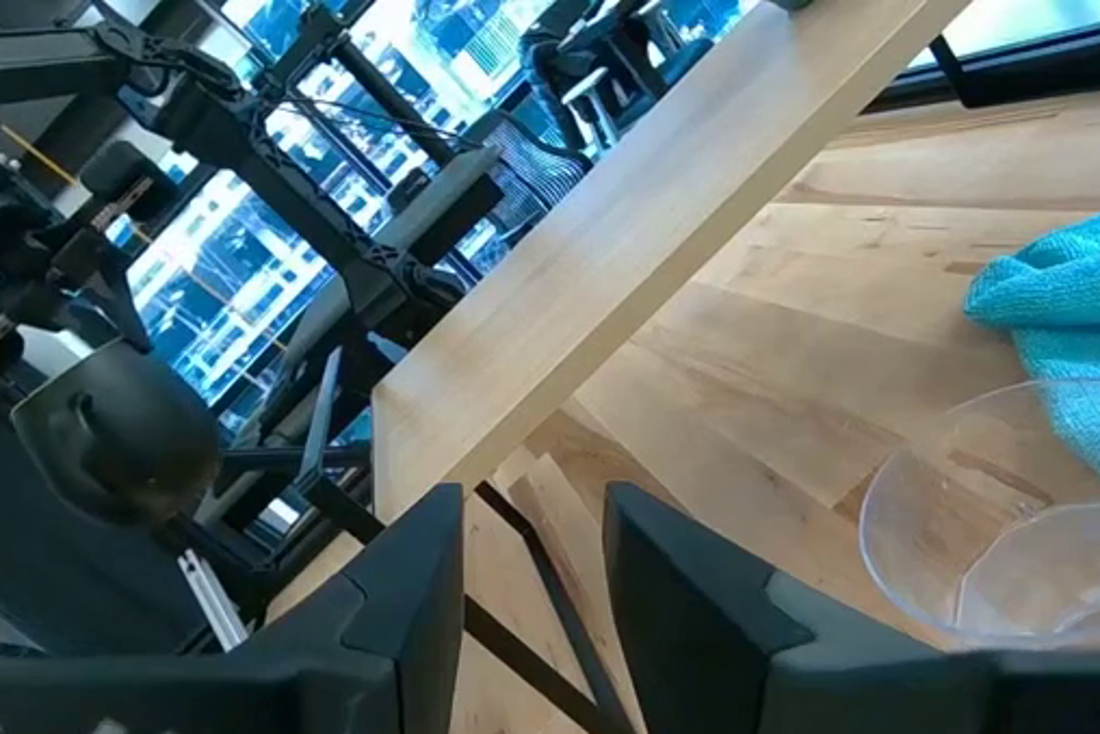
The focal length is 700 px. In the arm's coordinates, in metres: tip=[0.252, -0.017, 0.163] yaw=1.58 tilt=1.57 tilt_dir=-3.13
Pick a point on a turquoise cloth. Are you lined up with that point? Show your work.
Turquoise cloth: pixel (1064, 293)
Going straight down, the gripper lands: below the image
Error right in the image ≈ 0.153 m
Error up in the image ≈ 0.163 m
Image right, in the arm's axes = (cos(yaw), sin(yaw)) = (cos(1.58), sin(1.58)) = (-0.009, 1.000)
Image up, in the arm's axes = (-sin(yaw), cos(yaw)) = (-1.000, -0.009)
Move = error right × image right + error up × image up = 0.153 × (-0.009, 1.000) + 0.163 × (-1.000, -0.009) = (-0.164, 0.152) m
Goal = tip + move = (0.252, -0.017) + (-0.164, 0.152) = (0.088, 0.135) m
Length of the move = √((-0.164)² + 0.152²) = 0.224 m
Lined up (within 0.02 m)? 0.224 ≥ 0.02, so no
